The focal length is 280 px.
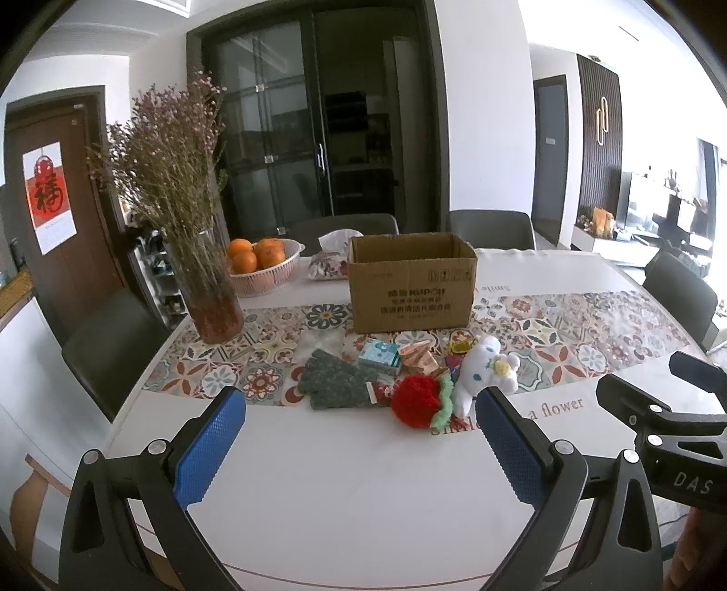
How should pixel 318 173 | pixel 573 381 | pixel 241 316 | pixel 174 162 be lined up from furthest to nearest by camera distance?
pixel 318 173, pixel 241 316, pixel 573 381, pixel 174 162

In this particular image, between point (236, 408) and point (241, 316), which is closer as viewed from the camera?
point (236, 408)

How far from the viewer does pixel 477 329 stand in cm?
53.7

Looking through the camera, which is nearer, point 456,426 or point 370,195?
point 456,426

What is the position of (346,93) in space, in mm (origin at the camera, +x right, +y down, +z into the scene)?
(-93, -1399, 1422)

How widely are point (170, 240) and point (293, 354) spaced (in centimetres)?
33.1

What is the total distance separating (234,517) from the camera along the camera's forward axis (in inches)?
10.27

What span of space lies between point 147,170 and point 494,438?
541 millimetres

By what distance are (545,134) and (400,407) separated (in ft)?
13.492

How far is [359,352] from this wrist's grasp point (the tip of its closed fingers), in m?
0.387

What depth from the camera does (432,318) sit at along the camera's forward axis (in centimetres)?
52.8

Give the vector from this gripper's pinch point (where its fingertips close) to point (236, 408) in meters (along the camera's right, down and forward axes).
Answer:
(-0.050, 0.005, -0.030)

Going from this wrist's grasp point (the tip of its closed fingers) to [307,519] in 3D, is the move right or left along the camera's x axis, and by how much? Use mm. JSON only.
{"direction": "left", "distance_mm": 64}

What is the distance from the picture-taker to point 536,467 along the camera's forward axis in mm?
61

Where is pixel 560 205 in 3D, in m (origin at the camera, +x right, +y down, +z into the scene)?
(2.343, -1.217, 2.489)

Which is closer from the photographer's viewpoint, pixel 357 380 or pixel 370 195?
pixel 357 380

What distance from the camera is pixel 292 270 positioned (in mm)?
766

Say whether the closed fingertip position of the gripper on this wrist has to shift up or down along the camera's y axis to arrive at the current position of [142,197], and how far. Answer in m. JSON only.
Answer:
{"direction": "up", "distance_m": 0.229}

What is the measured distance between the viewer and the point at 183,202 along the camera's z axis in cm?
40.1

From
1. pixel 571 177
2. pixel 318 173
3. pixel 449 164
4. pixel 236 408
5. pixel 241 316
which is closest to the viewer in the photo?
pixel 236 408

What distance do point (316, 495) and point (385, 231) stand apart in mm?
780

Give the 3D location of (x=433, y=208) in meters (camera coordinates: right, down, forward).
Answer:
(0.491, -0.675, 1.755)

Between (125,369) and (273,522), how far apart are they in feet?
2.257

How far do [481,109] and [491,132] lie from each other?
6.03 inches

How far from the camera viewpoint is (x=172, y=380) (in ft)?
1.552

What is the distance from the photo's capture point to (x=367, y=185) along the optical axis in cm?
180.2

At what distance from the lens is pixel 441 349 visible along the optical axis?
499mm
